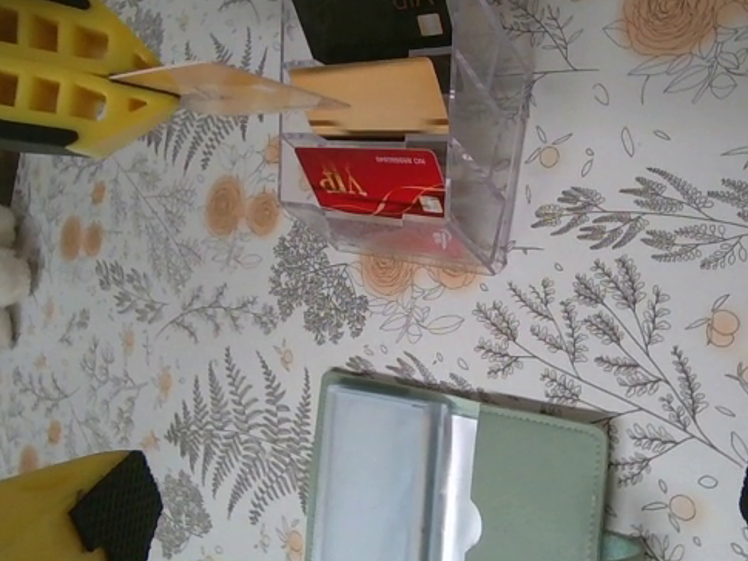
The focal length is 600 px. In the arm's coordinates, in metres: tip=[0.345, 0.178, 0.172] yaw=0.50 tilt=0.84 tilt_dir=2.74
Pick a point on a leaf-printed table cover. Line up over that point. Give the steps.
Leaf-printed table cover: at (714, 285)
Where the gripper would land: (691, 403)
Error right in the picture: about 0.012 m
Error up in the picture: about 0.043 m
Picture right, in the arm's axes = (cos(yaw), sin(yaw)) = (cos(0.50), sin(0.50)) = (0.878, 0.479)
Picture up, in the arm's axes = (-sin(yaw), cos(yaw)) = (-0.479, 0.878)
Move = error right * picture right + error up * picture up = 0.012 * (0.878, 0.479) + 0.043 * (-0.479, 0.878) = (-0.010, 0.044) m
New position = tip + move = (0.345, 0.178) + (-0.010, 0.044) = (0.335, 0.222) m
Length of the move = sqrt((-0.010)^2 + 0.044^2) = 0.045 m
Lined up to begin with (within 0.02 m)? 0.045 >= 0.02, so no
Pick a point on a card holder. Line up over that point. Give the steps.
Card holder: at (495, 512)
Where the gripper would land: (691, 403)
Error right in the picture: about -0.080 m
Error up in the picture: about -0.046 m
Picture right, in the arm's axes = (cos(yaw), sin(yaw)) = (cos(0.50), sin(0.50)) = (0.878, 0.479)
Picture up, in the arm's axes = (-sin(yaw), cos(yaw)) = (-0.479, 0.878)
Move = error right * picture right + error up * picture up = -0.080 * (0.878, 0.479) + (-0.046) * (-0.479, 0.878) = (-0.048, -0.079) m
New position = tip + move = (0.345, 0.178) + (-0.048, -0.079) = (0.297, 0.099) m
Length of the move = sqrt((-0.048)^2 + (-0.079)^2) = 0.092 m
Lined up to begin with (within 0.02 m)? 0.092 >= 0.02, so no
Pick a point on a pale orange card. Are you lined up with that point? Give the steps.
Pale orange card: at (218, 88)
Where the gripper would land: (691, 403)
Error right in the picture: about -0.112 m
Error up in the picture: about 0.107 m
Picture right, in the arm's axes = (cos(yaw), sin(yaw)) = (cos(0.50), sin(0.50)) = (0.878, 0.479)
Picture up, in the arm's axes = (-sin(yaw), cos(yaw)) = (-0.479, 0.878)
Move = error right * picture right + error up * picture up = -0.112 * (0.878, 0.479) + 0.107 * (-0.479, 0.878) = (-0.150, 0.040) m
New position = tip + move = (0.345, 0.178) + (-0.150, 0.040) = (0.195, 0.218) m
Length of the move = sqrt((-0.150)^2 + 0.040^2) = 0.155 m
Lined up (within 0.02 m)? 0.155 >= 0.02, so no
